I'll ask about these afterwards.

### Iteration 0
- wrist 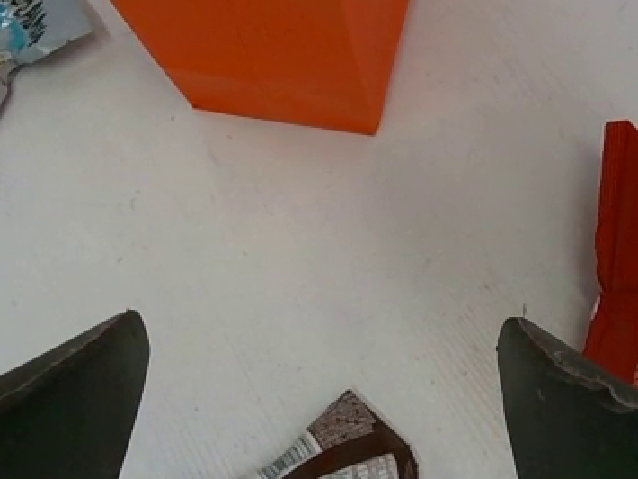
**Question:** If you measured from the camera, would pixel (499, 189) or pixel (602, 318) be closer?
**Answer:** pixel (602, 318)

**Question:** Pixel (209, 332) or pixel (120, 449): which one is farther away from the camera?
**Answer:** pixel (209, 332)


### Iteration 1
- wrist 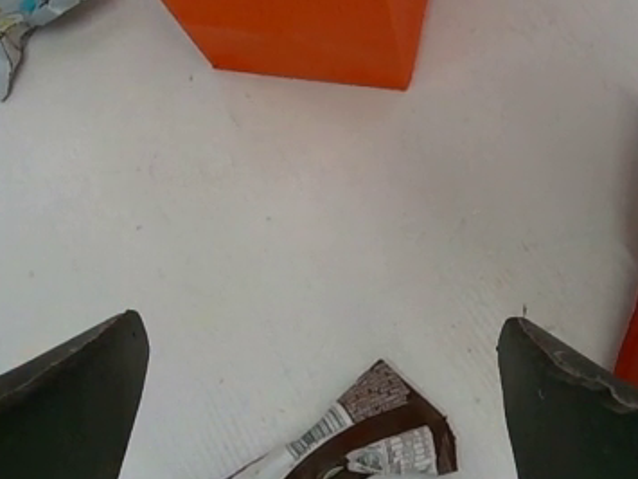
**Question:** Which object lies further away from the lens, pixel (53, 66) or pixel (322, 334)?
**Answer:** pixel (53, 66)

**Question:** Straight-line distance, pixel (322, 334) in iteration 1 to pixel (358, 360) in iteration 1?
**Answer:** 2.3 cm


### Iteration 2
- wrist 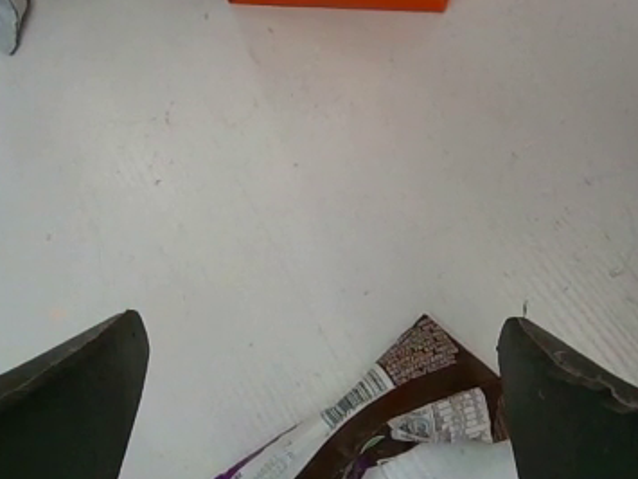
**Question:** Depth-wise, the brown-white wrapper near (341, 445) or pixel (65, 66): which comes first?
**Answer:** the brown-white wrapper near (341, 445)

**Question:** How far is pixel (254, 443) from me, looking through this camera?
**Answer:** 31.5 cm

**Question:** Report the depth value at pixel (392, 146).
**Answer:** 32.5 cm

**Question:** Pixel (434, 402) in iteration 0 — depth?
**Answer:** 35.4 cm

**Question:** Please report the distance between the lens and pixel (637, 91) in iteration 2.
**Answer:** 29.8 cm

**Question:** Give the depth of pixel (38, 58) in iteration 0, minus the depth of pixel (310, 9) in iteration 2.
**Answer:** 7.8 cm

